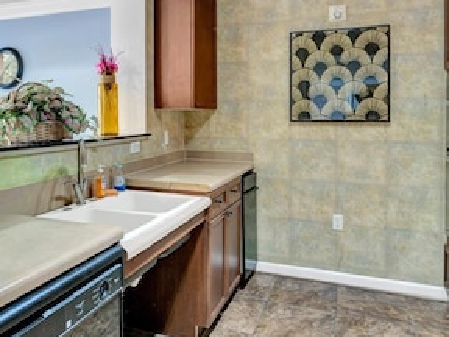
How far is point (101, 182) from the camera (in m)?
2.21
